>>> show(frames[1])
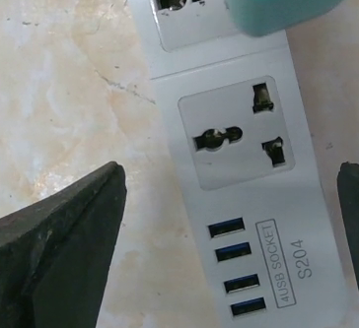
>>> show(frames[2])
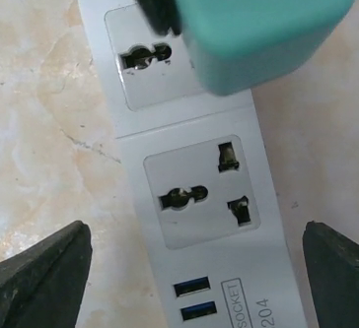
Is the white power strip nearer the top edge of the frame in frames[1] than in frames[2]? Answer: yes
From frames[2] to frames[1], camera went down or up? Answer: down
